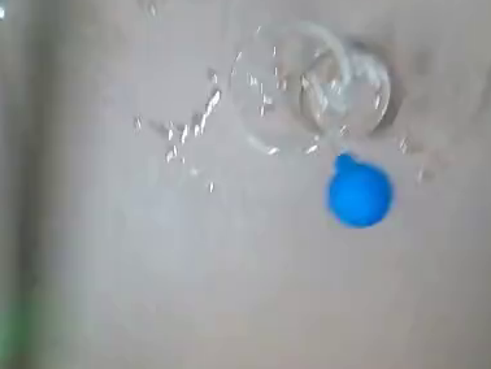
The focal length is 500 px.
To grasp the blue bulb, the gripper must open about three centimetres.
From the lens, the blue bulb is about twenty-five centimetres away.
